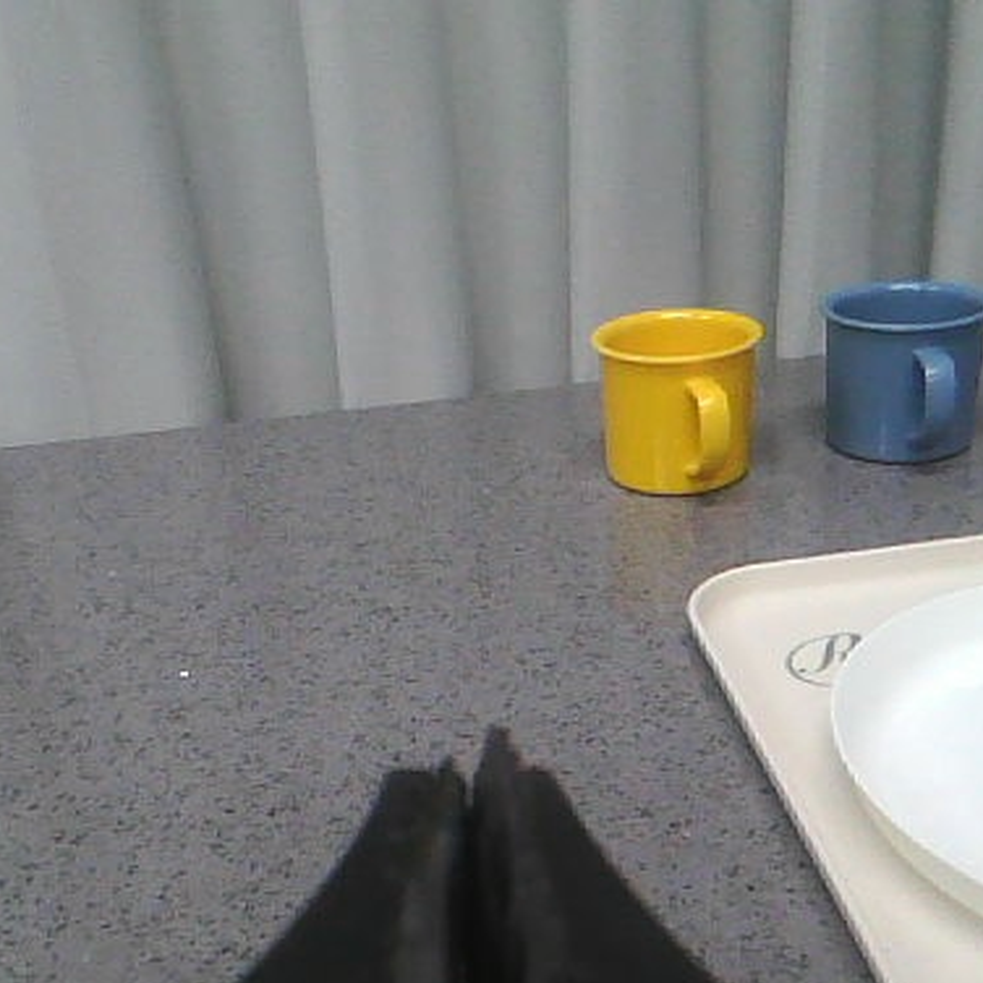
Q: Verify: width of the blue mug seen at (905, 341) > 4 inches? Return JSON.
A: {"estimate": false}
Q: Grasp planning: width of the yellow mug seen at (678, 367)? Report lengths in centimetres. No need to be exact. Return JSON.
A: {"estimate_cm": 7}
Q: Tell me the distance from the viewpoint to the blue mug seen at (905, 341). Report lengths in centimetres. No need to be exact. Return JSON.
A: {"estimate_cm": 56}
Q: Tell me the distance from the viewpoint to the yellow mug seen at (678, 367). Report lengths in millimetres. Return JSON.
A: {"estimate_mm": 548}
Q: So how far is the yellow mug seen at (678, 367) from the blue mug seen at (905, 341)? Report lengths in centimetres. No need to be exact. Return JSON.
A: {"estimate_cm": 10}
